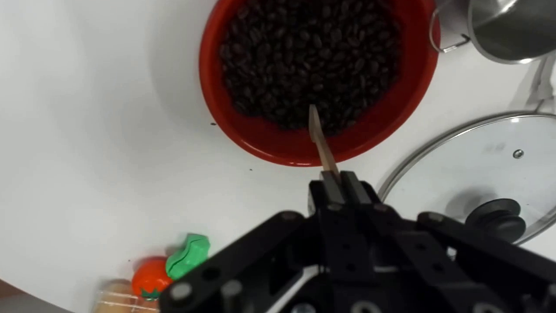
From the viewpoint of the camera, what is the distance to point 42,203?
1.167 ft

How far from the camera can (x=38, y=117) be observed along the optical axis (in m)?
0.29

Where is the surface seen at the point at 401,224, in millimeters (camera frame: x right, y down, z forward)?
(46, 25, 120)

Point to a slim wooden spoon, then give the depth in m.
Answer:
(322, 145), 0.192 m

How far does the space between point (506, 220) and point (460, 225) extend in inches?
11.23

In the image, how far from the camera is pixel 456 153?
34.0 cm

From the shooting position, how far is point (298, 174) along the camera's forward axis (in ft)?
1.16

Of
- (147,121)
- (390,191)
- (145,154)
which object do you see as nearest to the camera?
(147,121)

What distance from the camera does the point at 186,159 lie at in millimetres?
331

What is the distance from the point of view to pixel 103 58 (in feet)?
0.86

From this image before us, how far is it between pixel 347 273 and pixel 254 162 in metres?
0.26

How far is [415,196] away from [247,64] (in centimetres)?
25.1

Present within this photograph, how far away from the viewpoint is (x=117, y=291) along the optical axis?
43.7cm

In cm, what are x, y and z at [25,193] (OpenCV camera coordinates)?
(-27.2, 4.0, 34.5)

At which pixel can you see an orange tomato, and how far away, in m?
(151, 276), 0.399 m

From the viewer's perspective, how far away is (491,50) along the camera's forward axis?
225mm

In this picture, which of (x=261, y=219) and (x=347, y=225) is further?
(x=261, y=219)

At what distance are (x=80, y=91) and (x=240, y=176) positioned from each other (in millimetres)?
169

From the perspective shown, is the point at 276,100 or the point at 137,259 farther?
the point at 137,259
